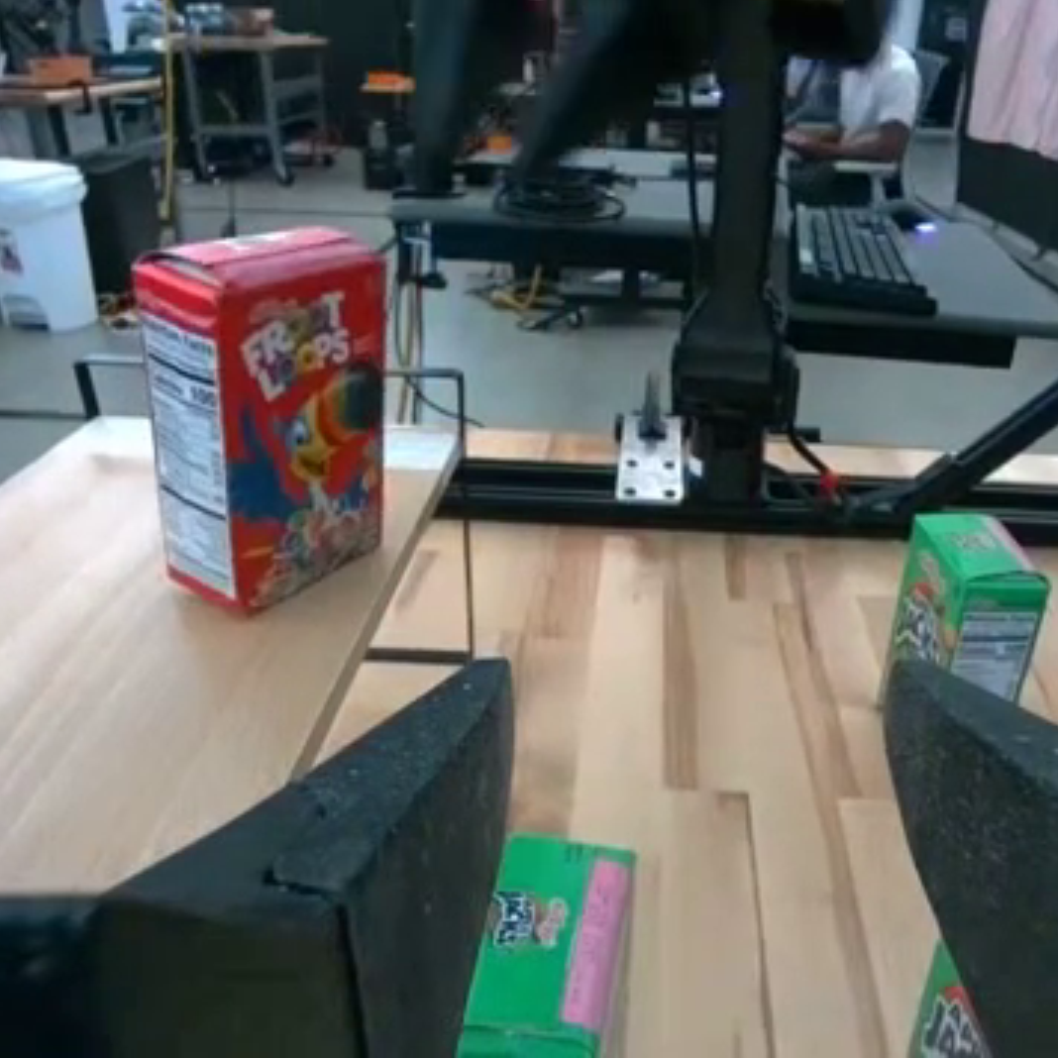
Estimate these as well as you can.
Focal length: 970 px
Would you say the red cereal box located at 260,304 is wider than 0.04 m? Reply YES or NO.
YES
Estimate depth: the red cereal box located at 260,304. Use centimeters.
30.1 cm
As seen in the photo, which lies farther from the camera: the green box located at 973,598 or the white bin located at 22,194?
the white bin
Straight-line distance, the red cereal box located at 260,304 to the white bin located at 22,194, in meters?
3.924 m
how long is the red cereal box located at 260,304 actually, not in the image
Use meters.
0.124 m
